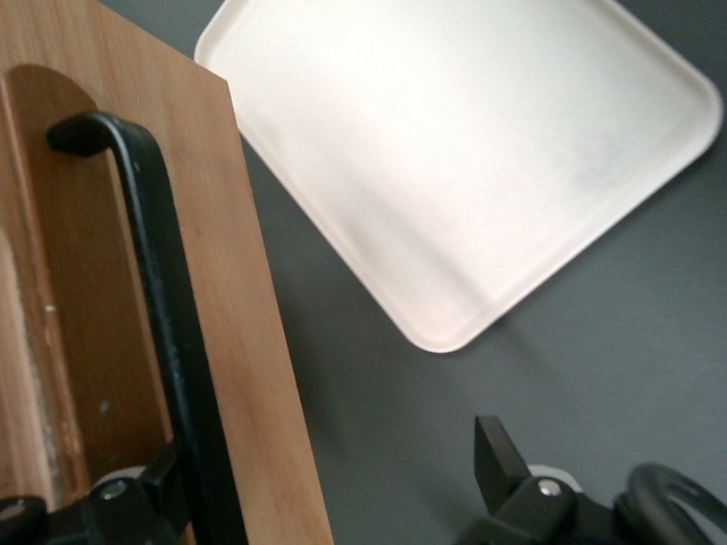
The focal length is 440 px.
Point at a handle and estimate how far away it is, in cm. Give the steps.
Position in the image: (84, 135)
Endpoints: (91, 111), (241, 514)
Size in the image = sqrt((241 - 91)^2 + (514 - 111)^2) = 430 px
Real size ≈ 12.5 cm
Depth = focal length * real size / size in the image = 440 * 12.5 / 430 = 12.8 cm
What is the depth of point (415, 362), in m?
0.36
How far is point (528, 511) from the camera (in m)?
0.09
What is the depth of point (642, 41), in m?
0.29
